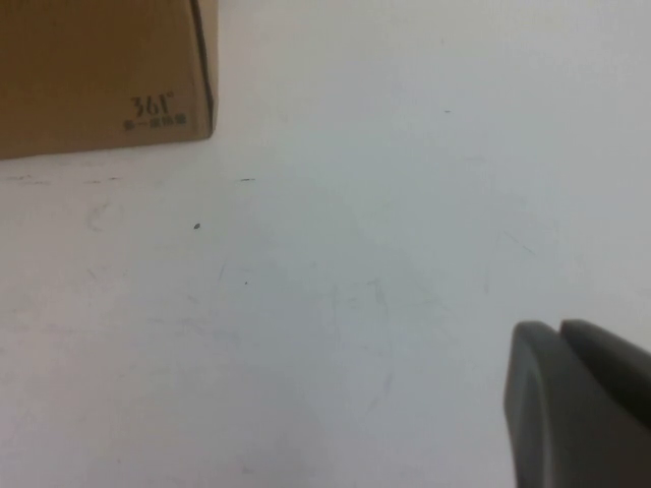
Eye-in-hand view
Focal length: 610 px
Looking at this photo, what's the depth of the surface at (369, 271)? 306 millimetres
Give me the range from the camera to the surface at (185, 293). 298 millimetres
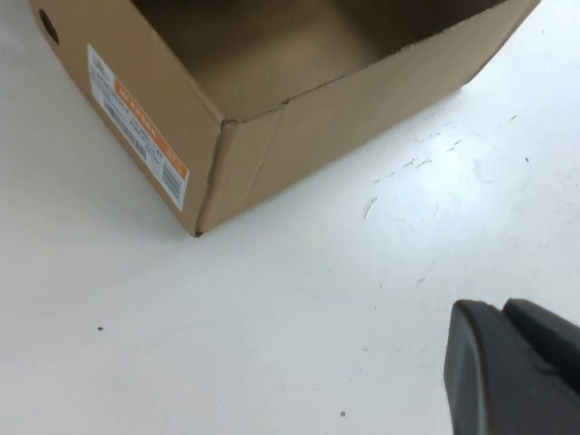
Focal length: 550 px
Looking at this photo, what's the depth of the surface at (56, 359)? 325 millimetres
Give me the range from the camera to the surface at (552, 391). 76 millimetres
